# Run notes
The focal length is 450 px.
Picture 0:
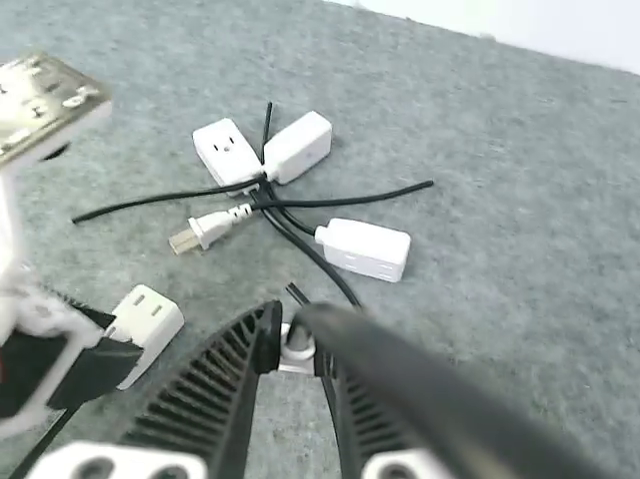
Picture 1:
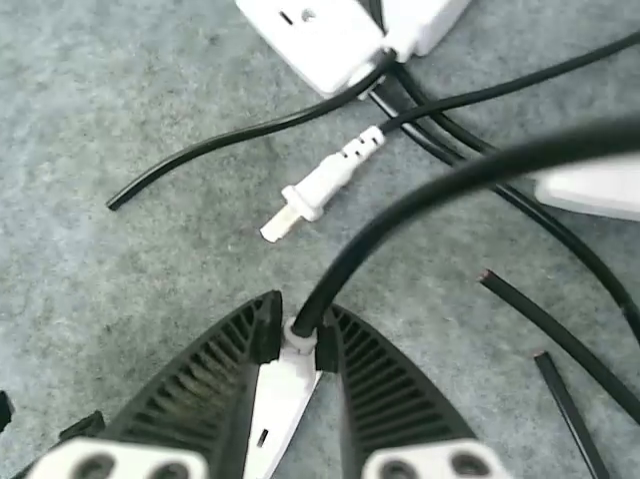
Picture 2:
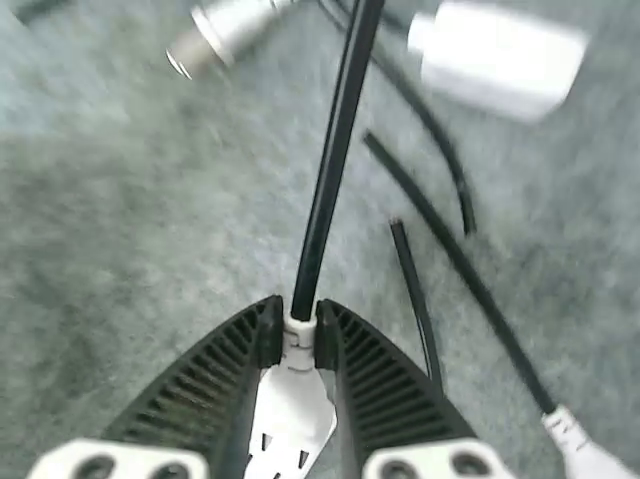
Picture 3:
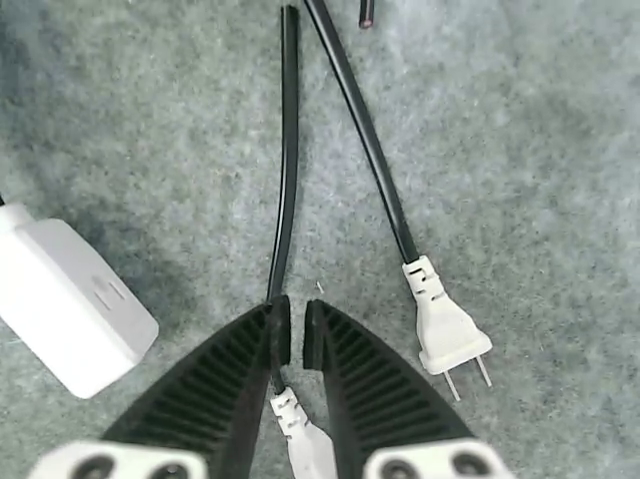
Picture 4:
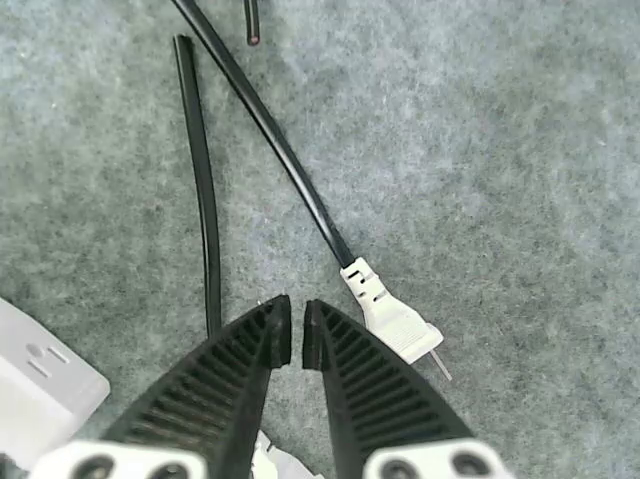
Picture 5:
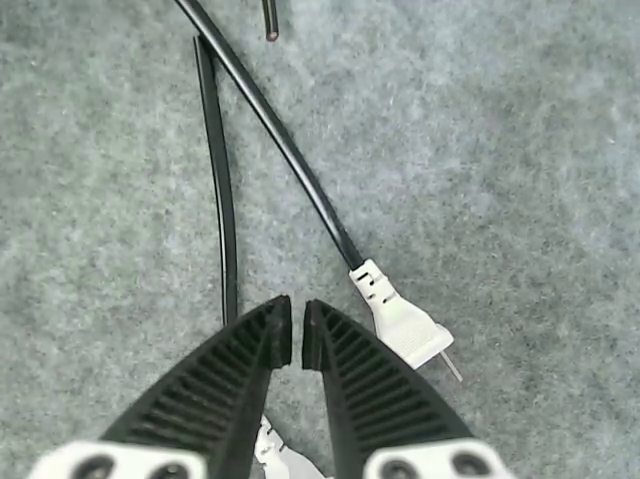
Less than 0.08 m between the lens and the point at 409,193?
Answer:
No.
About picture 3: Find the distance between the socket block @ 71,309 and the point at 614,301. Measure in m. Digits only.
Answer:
0.188
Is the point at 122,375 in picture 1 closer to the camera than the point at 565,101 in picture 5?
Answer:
No.
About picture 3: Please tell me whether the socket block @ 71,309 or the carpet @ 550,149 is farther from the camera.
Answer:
carpet
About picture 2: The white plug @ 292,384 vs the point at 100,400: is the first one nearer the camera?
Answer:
Yes.
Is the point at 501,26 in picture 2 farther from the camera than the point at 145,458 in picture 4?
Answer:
Yes.
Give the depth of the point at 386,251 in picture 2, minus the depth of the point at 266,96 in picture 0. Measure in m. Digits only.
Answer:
-0.205
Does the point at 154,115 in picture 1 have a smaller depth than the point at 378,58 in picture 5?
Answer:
No.
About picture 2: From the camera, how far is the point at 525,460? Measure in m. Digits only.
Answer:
0.183
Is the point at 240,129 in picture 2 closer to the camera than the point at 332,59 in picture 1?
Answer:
No.
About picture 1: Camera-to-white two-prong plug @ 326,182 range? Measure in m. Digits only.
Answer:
0.162
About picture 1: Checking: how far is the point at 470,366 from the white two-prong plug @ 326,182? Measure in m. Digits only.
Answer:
0.085
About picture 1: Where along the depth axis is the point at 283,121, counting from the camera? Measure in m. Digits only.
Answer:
0.178
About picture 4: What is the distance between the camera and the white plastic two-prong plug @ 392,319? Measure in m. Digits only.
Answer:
0.154
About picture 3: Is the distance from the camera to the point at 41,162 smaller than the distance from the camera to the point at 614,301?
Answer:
Yes.
